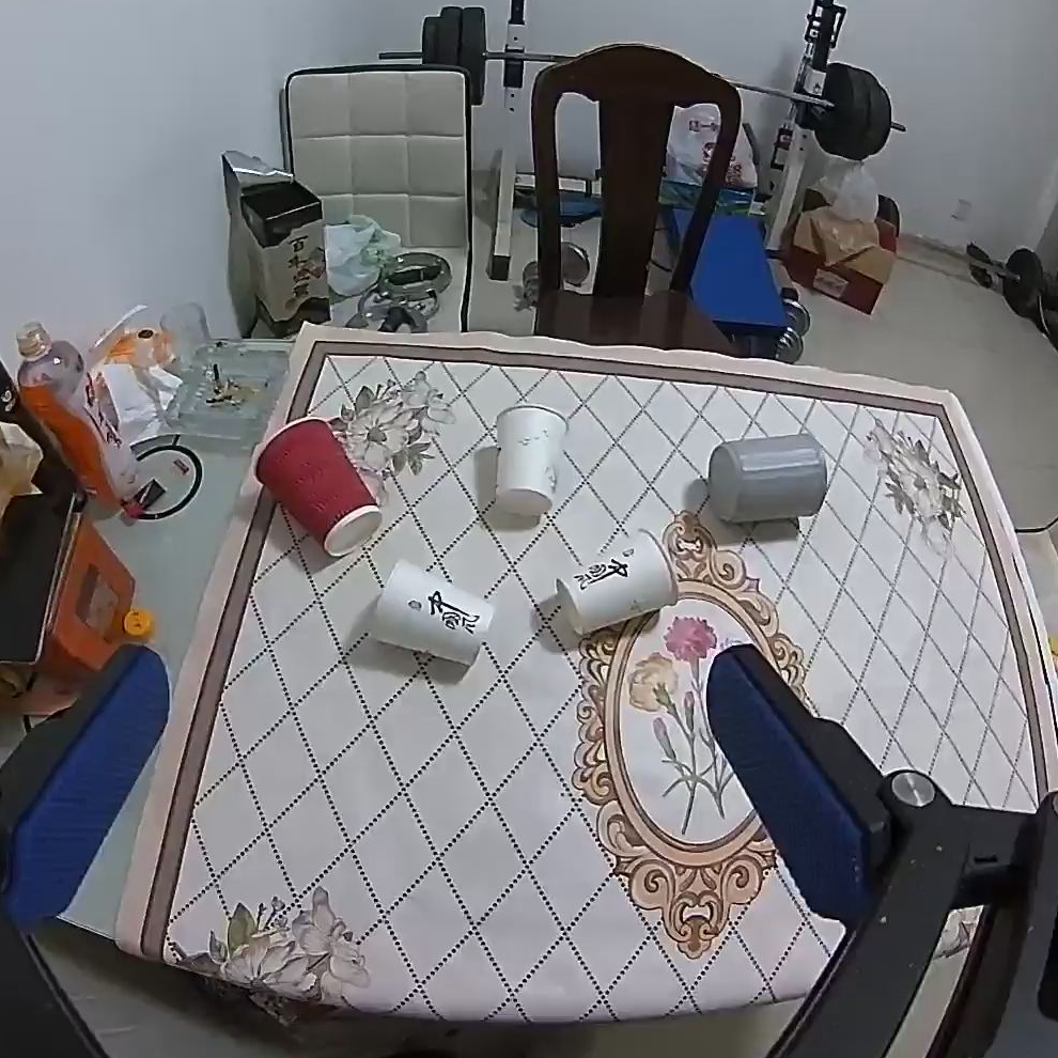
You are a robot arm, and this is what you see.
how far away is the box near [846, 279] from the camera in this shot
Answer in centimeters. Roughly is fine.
188 centimeters.
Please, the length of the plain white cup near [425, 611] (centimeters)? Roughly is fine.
9 centimeters.
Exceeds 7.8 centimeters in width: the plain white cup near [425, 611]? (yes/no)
No.
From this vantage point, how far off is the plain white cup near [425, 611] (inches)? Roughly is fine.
19 inches.
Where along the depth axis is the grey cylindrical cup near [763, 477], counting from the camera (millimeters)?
544 millimeters.
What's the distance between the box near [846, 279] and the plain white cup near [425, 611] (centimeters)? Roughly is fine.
212 centimeters.
